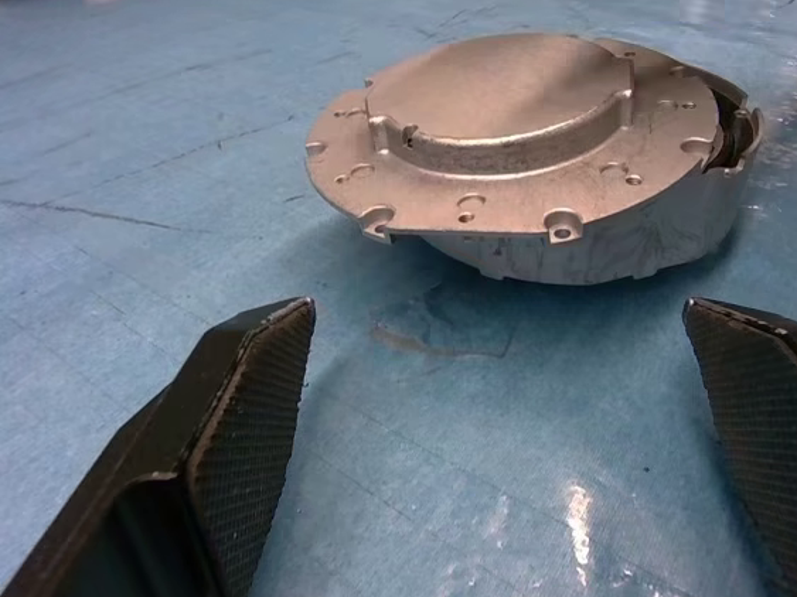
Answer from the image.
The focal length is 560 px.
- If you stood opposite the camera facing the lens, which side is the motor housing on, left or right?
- left
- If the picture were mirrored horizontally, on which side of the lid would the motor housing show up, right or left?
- left
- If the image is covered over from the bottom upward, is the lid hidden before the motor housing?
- no
